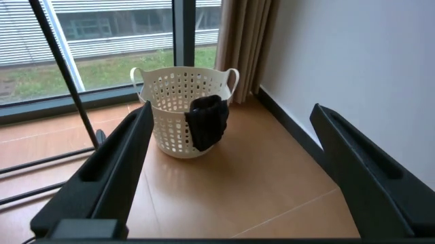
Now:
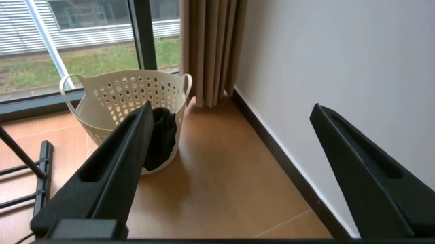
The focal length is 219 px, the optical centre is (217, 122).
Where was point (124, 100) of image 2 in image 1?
[169, 94]
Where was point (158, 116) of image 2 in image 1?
[209, 102]
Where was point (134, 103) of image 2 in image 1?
[177, 97]
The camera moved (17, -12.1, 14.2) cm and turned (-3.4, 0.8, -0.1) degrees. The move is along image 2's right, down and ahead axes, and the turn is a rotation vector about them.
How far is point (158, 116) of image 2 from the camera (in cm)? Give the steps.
Same point in image 1: (209, 102)
Lens distortion: small
With the camera's turn undone = (209, 102) rotated by (3.4, -0.8, 0.1) degrees = (206, 89)
Shift in x = 206 - 158 = 48 px
Pixels from centre = 206 - 217 = -11 px
Depth = (focal length * move right - pixels from centre * move ahead) / shift = (219 * 17 - (-11) * 14.2) / 48 = (3723 - (-156.2)) / 48 = 3879.2 / 48 = 80.8 cm
